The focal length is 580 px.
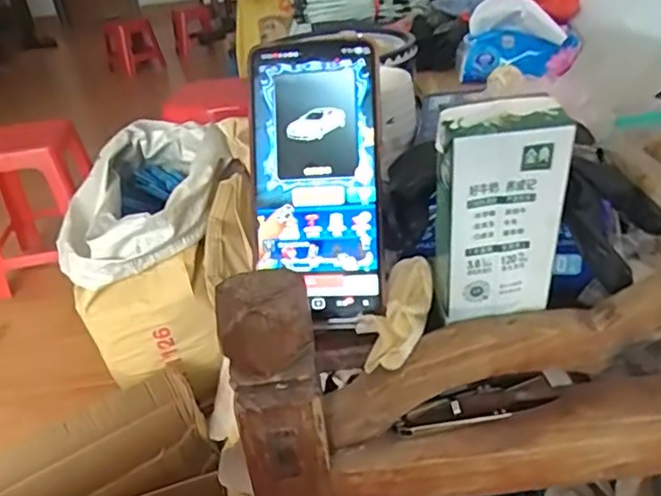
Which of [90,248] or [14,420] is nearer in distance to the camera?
[90,248]

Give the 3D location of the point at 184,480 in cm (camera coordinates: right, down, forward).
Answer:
(-21.6, 34.4, 85.9)

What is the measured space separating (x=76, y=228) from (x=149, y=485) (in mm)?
469

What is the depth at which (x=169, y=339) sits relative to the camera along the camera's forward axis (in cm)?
105.6

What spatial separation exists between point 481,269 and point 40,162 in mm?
1792

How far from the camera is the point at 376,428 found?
1.076 ft

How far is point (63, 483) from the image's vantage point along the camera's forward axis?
103.8 centimetres

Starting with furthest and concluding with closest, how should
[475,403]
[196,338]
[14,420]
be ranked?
[14,420], [196,338], [475,403]

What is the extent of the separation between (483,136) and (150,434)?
0.99m

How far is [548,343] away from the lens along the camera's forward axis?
0.31 metres

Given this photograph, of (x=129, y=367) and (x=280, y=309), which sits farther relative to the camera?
(x=129, y=367)

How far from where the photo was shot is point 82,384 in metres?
1.48

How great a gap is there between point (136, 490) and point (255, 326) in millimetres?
717

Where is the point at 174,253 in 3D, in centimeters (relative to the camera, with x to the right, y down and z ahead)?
(-26.9, 1.0, 100.2)

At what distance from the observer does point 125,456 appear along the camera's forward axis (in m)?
1.06

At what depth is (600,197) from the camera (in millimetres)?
322

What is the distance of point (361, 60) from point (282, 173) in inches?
3.17

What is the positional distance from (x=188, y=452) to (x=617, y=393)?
0.69 m

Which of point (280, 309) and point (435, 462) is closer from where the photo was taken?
point (280, 309)

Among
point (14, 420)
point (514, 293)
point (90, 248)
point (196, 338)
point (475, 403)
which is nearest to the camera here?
point (514, 293)

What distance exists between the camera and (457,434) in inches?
13.27

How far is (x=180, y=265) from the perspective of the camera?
101.2 cm

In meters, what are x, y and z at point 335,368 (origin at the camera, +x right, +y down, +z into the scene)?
(0.003, 0.071, 0.339)
